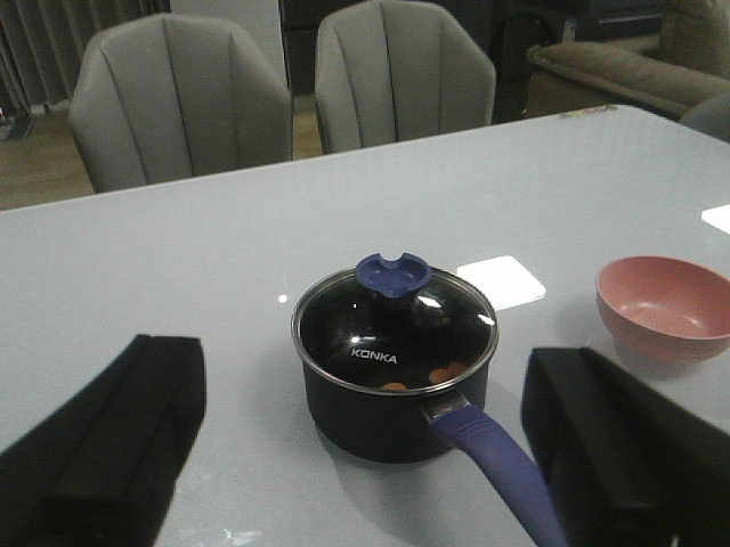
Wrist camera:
Which is more close to camera, the spot at [424, 205] or the spot at [50, 495]? Answer in a sentence. Of the spot at [424, 205] and the spot at [50, 495], the camera is closer to the spot at [50, 495].
Give the 3D distance separating the spot at [424, 205] and the spot at [367, 499]. Give it in mm. Answer in a sentence. The spot at [367, 499] lies at a distance from the spot at [424, 205] of about 474 mm.
Please tell me the depth of the spot at [232, 56] as seen from the camera. Give it in mm. Answer in a sentence. The spot at [232, 56] lies at roughly 1241 mm from the camera.
How far back from the lens is the spot at [237, 421] in mm? Answer in a sentence. Relative to the camera, the spot at [237, 421] sits at a depth of 491 mm.
